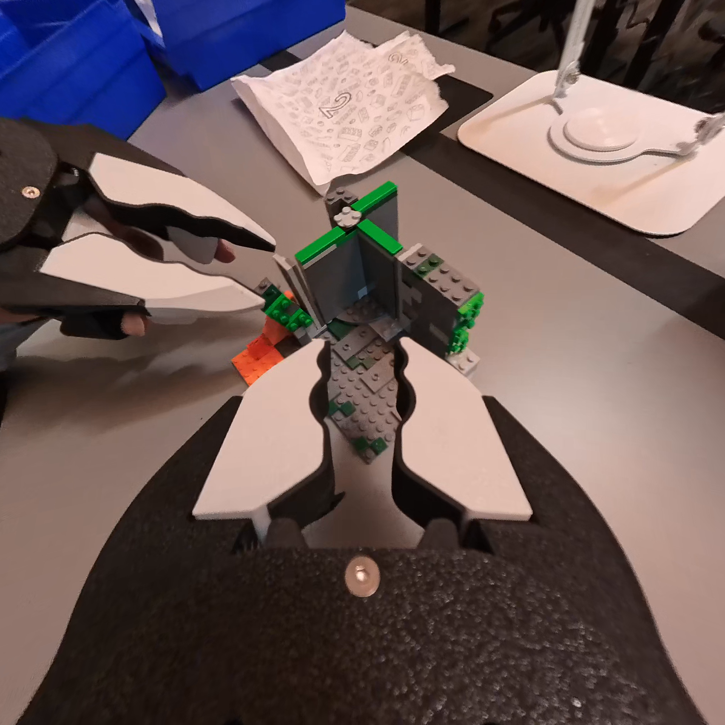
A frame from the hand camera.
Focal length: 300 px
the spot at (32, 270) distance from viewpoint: 13.2 cm.
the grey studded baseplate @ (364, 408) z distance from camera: 20.3 cm.
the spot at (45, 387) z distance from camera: 24.9 cm.
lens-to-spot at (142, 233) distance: 19.1 cm.
